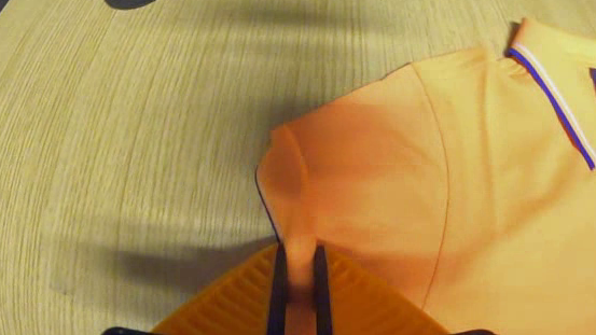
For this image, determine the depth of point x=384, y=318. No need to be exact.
10 cm.

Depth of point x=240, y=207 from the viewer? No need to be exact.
16 cm.

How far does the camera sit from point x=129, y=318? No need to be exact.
14 cm.

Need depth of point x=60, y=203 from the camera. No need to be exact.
15 cm.

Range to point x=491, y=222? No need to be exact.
15 cm.

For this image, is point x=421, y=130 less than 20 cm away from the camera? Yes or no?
Yes.

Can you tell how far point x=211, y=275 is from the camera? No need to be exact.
15 cm.

